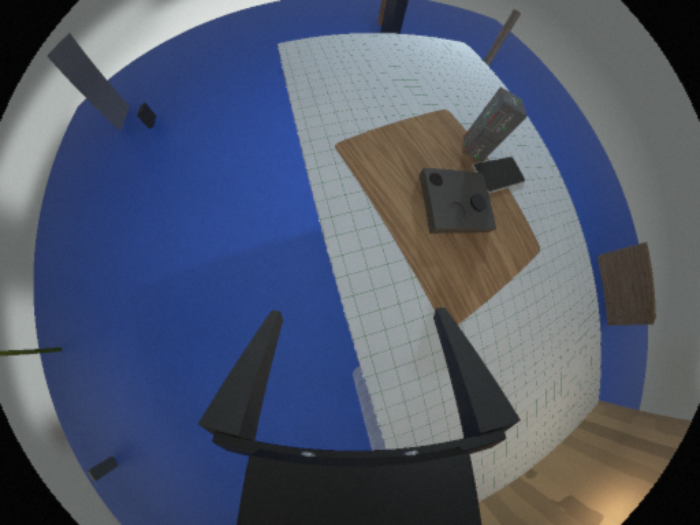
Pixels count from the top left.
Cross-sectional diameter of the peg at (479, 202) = 3.4cm
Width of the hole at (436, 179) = 2.8cm
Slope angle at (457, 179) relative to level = 0 deg
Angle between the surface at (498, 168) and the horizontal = 0 deg
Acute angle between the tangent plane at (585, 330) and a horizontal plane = 0 deg
